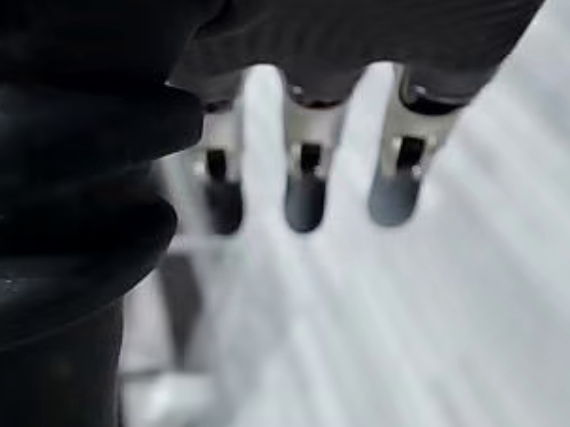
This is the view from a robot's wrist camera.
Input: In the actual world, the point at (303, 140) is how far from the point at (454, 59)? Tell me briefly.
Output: Roughly 5.4 cm.
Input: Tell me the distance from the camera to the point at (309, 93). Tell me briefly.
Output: 12.7 cm.
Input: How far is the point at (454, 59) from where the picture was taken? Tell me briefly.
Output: 11.2 cm or so.
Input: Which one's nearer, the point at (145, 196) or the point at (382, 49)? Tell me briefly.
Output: Should be the point at (145, 196).
